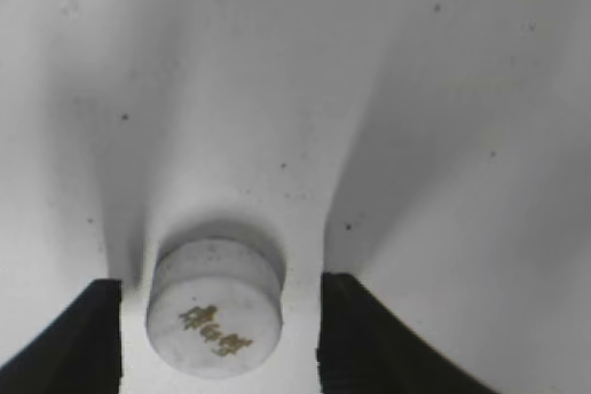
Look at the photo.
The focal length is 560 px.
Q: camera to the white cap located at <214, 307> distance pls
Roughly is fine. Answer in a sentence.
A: In camera coordinates, the white cap located at <214, 307> has a depth of 0.12 metres.
